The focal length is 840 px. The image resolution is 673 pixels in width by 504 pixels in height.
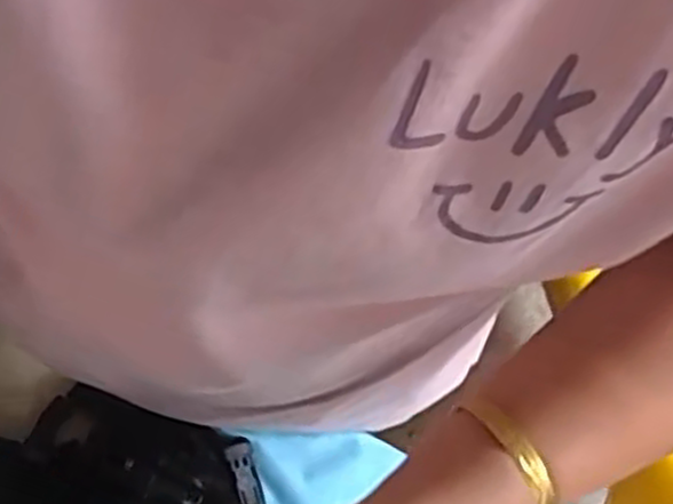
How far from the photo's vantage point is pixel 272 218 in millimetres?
226

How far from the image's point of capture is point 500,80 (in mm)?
207

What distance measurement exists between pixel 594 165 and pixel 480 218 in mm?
28

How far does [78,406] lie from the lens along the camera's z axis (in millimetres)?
470

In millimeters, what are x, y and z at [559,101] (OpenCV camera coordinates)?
(45, -31, 208)

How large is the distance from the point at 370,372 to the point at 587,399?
8.4 centimetres

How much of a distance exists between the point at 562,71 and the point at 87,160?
0.388 ft

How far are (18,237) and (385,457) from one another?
29.2 centimetres

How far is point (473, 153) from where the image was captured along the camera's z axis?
0.717 feet

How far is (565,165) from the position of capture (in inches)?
8.56

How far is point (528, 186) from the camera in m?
0.223

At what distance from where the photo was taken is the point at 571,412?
33.7 cm

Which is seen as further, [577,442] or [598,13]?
[577,442]

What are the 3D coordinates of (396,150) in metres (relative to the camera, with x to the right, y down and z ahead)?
(0.012, -0.023, 0.211)

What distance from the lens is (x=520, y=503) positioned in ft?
1.060

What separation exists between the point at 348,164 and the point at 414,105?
2.0 cm

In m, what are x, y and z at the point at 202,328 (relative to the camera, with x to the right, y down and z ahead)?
(-0.047, 0.026, 0.287)

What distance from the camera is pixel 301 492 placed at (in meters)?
0.489

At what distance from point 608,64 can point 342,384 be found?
206mm
